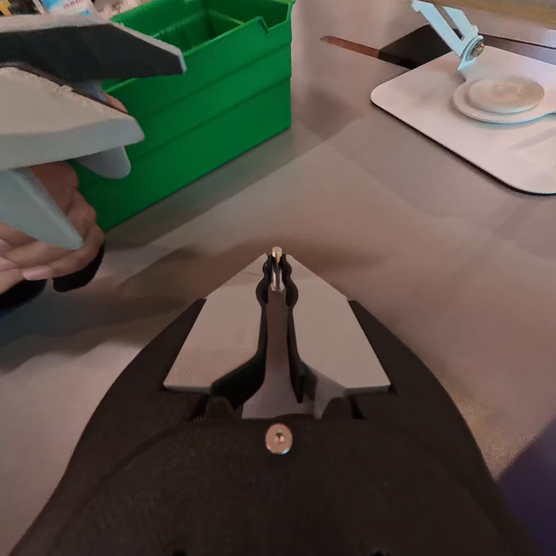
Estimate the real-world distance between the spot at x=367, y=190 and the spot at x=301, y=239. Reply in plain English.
The spot at x=367, y=190 and the spot at x=301, y=239 are 8.0 cm apart.
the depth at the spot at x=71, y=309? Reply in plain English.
In this image, the depth of the spot at x=71, y=309 is roughly 21.0 cm.
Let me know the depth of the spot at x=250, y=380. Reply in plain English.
Seen from the camera, the spot at x=250, y=380 lies at a depth of 7.0 cm.
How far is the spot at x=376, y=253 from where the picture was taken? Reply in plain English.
From the viewpoint of this photo, the spot at x=376, y=253 is 18.5 cm away.
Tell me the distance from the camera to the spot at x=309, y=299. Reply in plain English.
The distance between the lens and the spot at x=309, y=299 is 9.7 cm.
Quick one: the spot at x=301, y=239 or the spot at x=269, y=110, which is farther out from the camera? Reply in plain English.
Of the pair the spot at x=269, y=110 and the spot at x=301, y=239, the one farther out is the spot at x=269, y=110.
